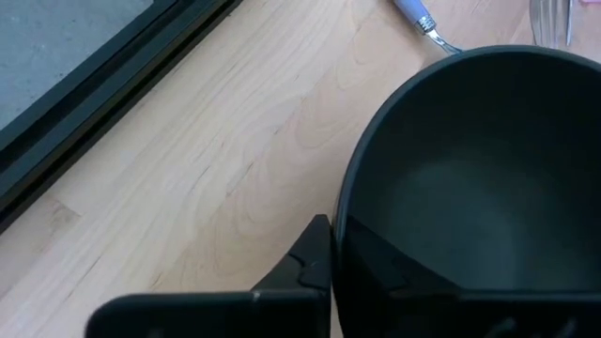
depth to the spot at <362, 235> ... 0.087 meters
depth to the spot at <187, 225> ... 0.146 meters
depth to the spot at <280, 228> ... 0.157 meters
